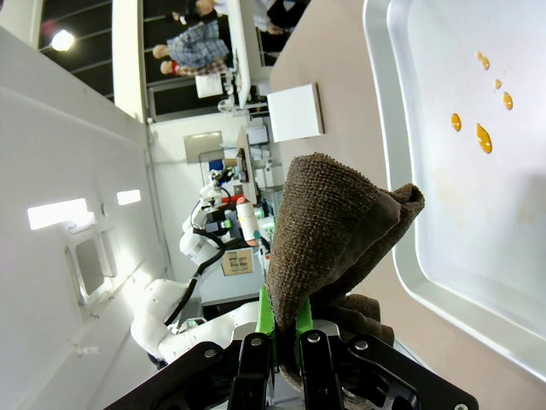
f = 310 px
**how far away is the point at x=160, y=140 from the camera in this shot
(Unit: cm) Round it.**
~568 centimeters

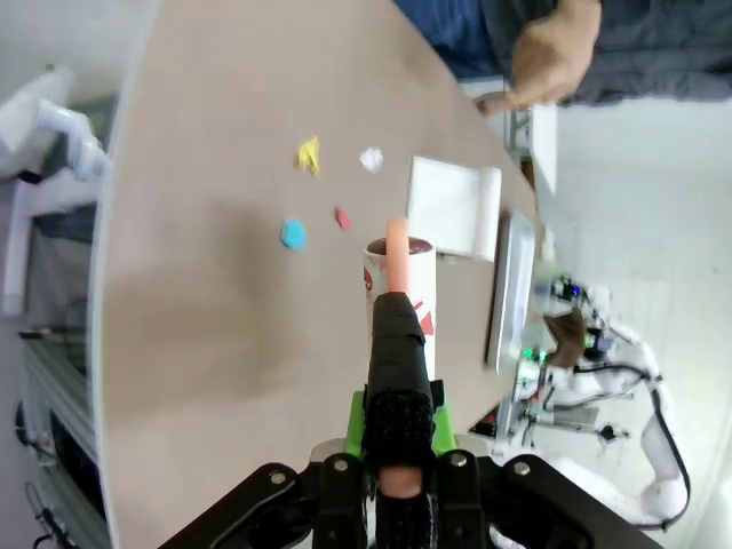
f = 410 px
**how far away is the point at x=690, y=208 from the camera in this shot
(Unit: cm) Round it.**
~296 centimeters

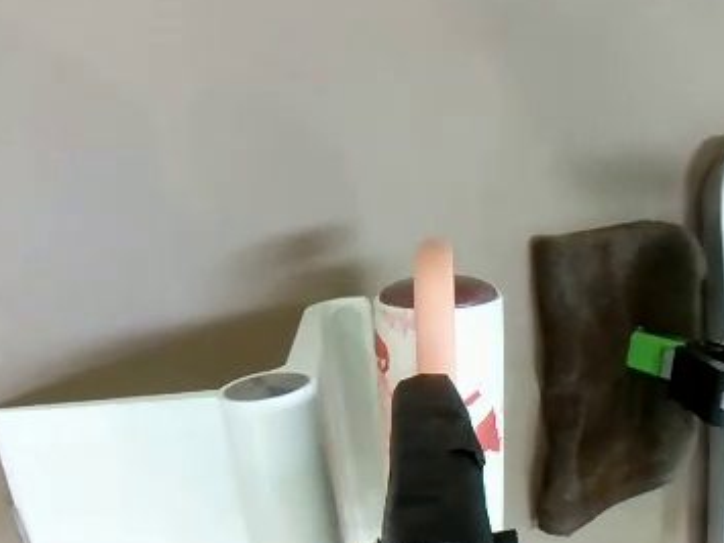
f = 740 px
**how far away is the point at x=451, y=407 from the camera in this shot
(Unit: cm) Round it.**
~17 centimeters

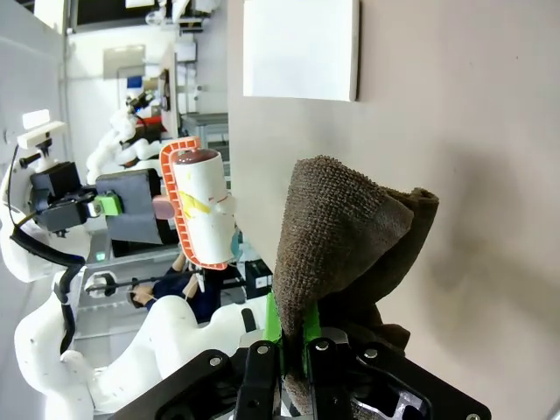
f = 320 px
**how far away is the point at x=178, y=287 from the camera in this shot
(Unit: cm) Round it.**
~241 centimeters

